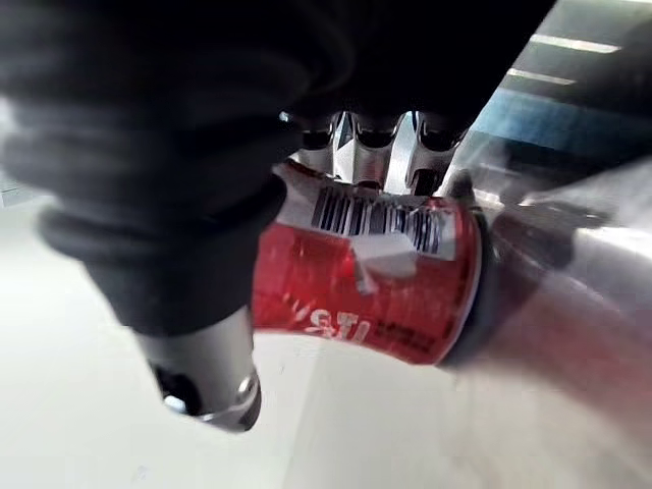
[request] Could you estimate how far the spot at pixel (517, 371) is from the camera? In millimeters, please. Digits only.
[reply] 126
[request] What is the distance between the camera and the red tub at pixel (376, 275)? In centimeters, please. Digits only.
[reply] 11.9
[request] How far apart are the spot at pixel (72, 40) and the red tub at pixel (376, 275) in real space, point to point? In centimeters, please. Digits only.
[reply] 10.3
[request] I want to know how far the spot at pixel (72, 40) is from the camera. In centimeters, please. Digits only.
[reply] 3.8
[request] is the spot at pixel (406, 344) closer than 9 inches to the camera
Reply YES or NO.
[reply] YES
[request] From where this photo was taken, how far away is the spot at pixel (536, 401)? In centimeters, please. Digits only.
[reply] 11.6
